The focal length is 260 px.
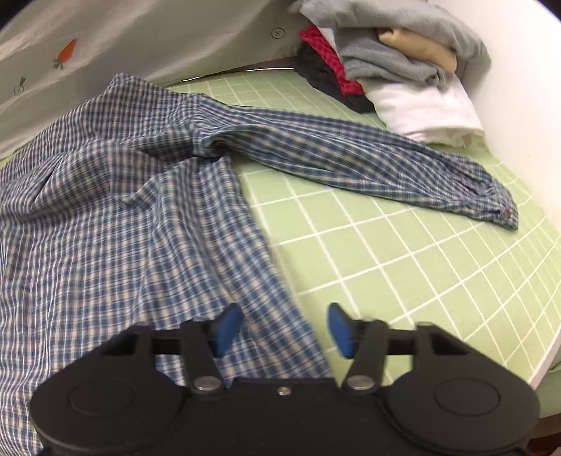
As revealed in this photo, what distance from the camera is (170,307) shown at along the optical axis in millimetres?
161

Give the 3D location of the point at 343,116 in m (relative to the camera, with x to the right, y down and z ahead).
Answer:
(0.085, -0.193, 0.354)

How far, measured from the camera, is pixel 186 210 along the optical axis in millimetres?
202

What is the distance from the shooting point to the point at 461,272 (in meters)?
0.205

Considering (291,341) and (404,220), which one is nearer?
(291,341)

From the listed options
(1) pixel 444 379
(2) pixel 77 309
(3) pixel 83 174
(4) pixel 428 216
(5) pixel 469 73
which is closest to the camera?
(1) pixel 444 379

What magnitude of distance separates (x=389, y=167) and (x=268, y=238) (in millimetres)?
144

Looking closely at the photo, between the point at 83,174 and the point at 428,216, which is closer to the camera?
the point at 83,174

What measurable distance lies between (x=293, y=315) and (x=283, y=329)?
0.011 meters

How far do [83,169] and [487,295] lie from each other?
408 millimetres

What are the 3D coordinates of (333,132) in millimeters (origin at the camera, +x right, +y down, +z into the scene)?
(60, -143, 308)

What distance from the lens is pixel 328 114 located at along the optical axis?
354 mm

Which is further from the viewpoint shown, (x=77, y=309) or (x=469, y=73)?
(x=469, y=73)

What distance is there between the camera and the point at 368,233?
221mm

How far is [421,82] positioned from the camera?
29.1cm

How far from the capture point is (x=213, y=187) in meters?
0.224

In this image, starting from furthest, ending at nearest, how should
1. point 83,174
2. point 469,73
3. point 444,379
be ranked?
point 469,73 → point 83,174 → point 444,379

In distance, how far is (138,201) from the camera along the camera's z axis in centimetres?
20.6

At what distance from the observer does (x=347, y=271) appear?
0.197m

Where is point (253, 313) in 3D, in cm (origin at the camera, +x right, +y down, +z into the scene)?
(-2.2, 4.5, 16.3)

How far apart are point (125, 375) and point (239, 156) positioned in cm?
24.5

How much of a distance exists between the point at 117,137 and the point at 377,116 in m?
0.393

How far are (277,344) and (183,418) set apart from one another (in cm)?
11.5
